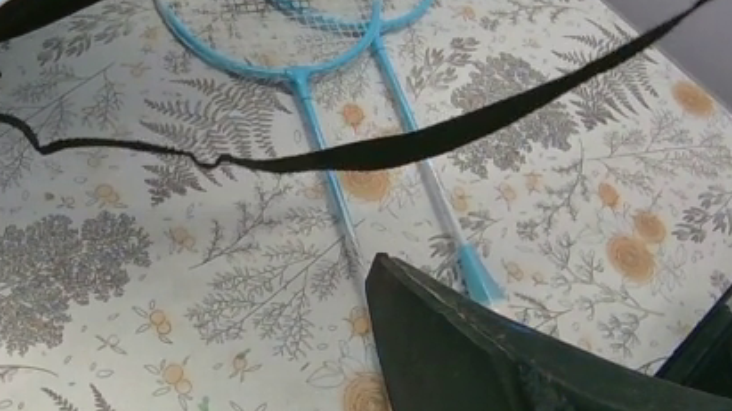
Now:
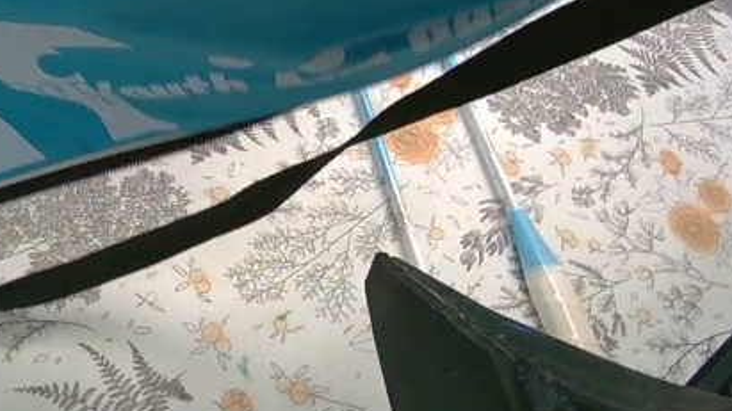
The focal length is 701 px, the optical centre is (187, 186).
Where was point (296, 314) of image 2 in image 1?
[255, 352]
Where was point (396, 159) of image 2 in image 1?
[350, 197]
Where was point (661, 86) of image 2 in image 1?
[599, 121]
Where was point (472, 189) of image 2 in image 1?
[423, 225]
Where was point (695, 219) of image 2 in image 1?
[631, 250]
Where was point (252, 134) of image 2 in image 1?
[210, 174]
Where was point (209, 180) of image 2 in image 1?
[169, 221]
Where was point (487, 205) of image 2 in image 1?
[437, 241]
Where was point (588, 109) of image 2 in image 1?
[532, 144]
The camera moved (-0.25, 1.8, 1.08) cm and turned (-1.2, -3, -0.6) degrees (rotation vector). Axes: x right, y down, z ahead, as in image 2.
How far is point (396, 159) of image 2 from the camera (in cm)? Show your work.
Same point in image 1: (350, 197)
Lens distortion: small
Without the rotation = (350, 197) rotated by (1.2, 3, 0.6) degrees = (389, 184)
Shift in y = 184 - 159 = 25 px
Pixels from centre = 184 - 186 = -2 px
Depth = (focal length * move down - pixels from centre * move ahead) / shift = (701 * 1.8 - (-2) * 1.08) / 25 = (1261.8 - (-2.16)) / 25 = 1263.96 / 25 = 50.6 cm
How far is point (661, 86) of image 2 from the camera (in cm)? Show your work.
Same point in image 1: (599, 121)
Lens distortion: too large to triangulate
Depth by eye: about 57.3 cm
